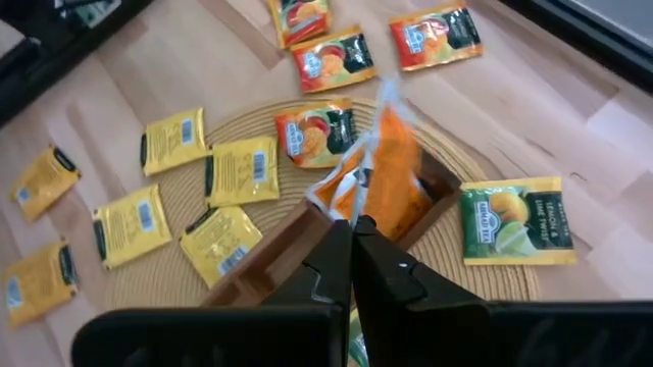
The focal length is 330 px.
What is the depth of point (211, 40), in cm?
38.0
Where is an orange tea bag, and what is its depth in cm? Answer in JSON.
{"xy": [434, 34], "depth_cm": 31.8}
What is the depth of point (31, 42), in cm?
40.9
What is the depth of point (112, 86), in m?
0.392
